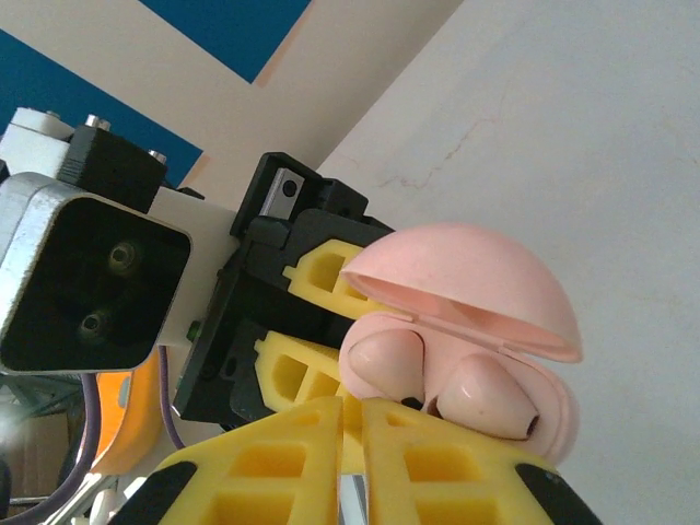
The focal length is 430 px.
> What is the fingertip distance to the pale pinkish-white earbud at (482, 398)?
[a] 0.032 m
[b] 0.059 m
a
